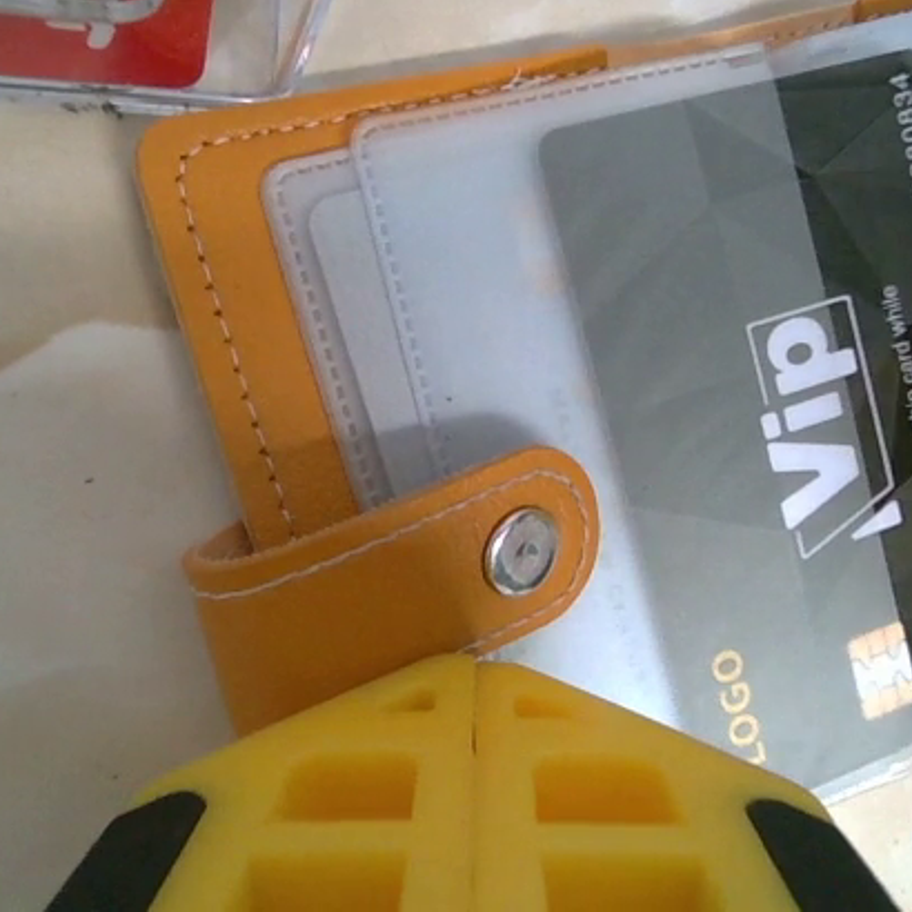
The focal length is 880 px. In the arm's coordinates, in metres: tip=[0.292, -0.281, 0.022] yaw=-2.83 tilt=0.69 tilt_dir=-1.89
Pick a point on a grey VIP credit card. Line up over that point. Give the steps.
Grey VIP credit card: pixel (766, 254)
Where the gripper would land: (444, 687)
Gap right in the image ≈ 0.036 m
Gap up in the image ≈ 0.053 m
Image right, in the arm's axes = (cos(yaw), sin(yaw)) = (cos(-2.83), sin(-2.83)) = (-0.952, -0.307)
Image up, in the arm's axes = (-sin(yaw), cos(yaw)) = (0.307, -0.952)
Move = gap right × image right + gap up × image up = 0.036 × (-0.952, -0.307) + 0.053 × (0.307, -0.952) = (-0.018, -0.062) m
Target = tip + move = (0.292, -0.281) + (-0.018, -0.062) = (0.274, -0.343) m
Distance to move = √((-0.018)² + (-0.062)²) = 0.065 m
Lined up before the move (within 0.02 m)? 0.065 ≥ 0.02, so no
